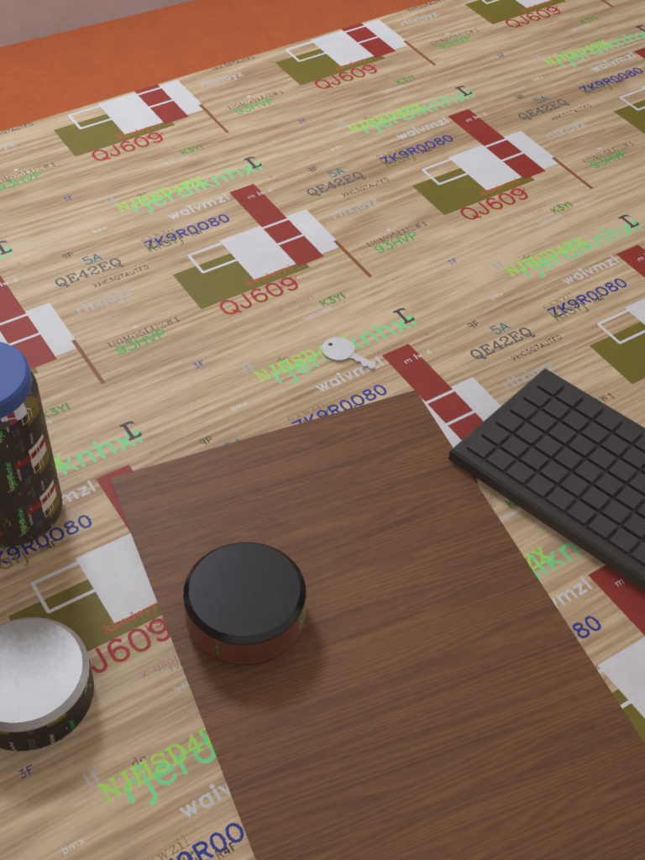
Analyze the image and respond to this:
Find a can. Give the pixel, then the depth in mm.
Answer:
(244, 603), 800 mm

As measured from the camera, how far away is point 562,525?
0.882 m

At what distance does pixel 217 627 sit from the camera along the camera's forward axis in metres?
0.787

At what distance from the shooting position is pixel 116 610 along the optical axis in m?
0.836

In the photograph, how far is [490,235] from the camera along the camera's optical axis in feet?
3.726

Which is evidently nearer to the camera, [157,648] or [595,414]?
[157,648]

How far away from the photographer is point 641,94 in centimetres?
131.3

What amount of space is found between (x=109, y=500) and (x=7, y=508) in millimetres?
92

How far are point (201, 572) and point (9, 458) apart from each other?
152 millimetres

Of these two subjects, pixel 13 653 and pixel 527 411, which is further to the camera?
pixel 527 411

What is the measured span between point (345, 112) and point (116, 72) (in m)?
1.773

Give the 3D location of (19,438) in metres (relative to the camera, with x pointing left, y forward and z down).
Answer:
(0.205, 0.793, 0.006)

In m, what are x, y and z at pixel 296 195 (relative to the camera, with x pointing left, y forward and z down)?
(0.026, 1.171, -0.235)

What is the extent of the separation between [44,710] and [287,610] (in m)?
0.171

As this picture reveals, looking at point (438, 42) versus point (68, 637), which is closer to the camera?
point (68, 637)

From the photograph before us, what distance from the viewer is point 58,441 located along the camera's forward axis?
3.094 feet

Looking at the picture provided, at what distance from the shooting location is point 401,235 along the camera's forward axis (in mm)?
1132

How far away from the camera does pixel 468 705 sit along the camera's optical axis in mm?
792
